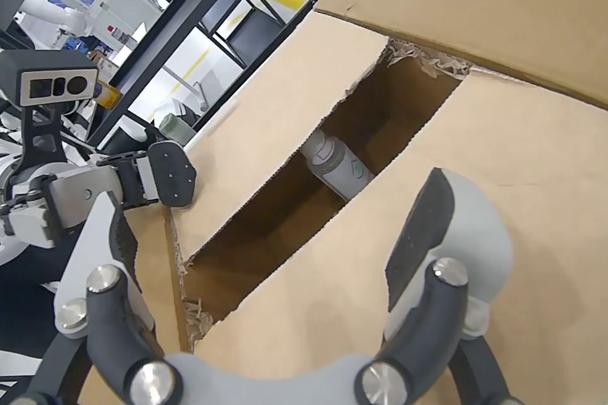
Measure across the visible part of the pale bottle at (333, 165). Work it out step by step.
Actual span ≈ 3.7 cm
Edges: (320, 178), (350, 149)
Apparent span = √((350 − 320)² + (178 − 149)²) = 42 px
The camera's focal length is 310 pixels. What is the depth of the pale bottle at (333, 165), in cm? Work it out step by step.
Distance from the camera = focal length × actual span ÷ apparent span = 310 × 3.7 ÷ 42 = 27.3 cm
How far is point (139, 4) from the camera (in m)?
3.363
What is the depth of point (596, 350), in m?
0.082
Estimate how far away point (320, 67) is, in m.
0.233
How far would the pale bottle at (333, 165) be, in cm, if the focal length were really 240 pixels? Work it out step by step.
Distance from the camera = focal length × actual span ÷ apparent span = 240 × 3.7 ÷ 42 = 21.1 cm
